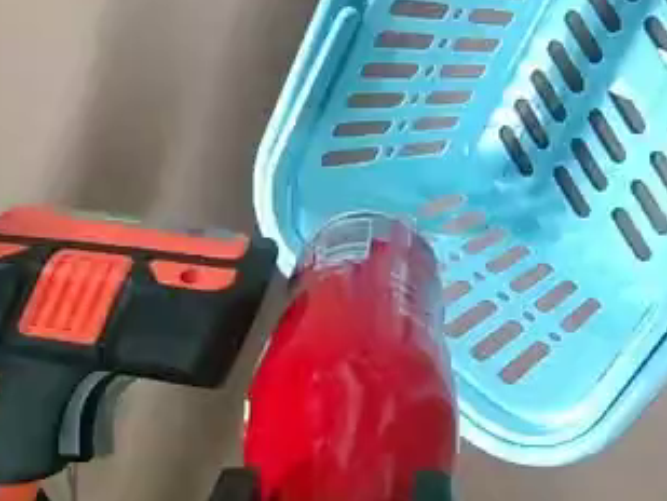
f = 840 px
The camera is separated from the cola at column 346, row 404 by 0.162 meters.
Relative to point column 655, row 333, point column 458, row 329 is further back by 0.107 meters.
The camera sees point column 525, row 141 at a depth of 0.549 meters.
